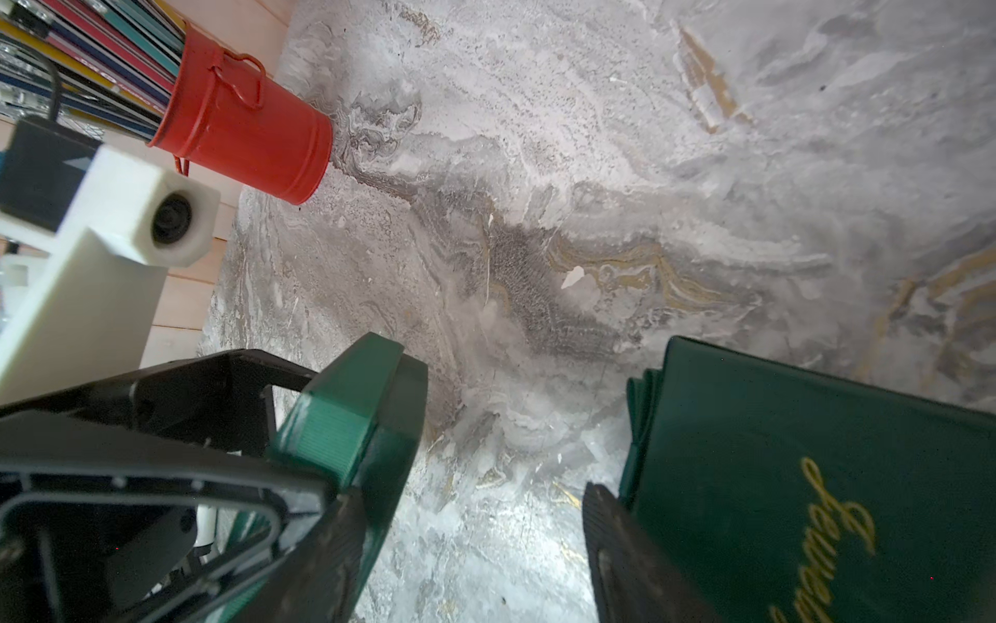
quick check: the small white scrap at (571, 277) left or right of the tool tip
Answer in JSON.
Answer: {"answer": "right"}
From the tips of the fingers, how far forward along the approach axis is the small white scrap at (571, 277), in cm? Roughly is fine. Answer in JSON.
Answer: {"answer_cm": 10}
up or down in the picture so the gripper points at the small white scrap at (571, 277)
Answer in JSON.
Answer: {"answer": "up"}
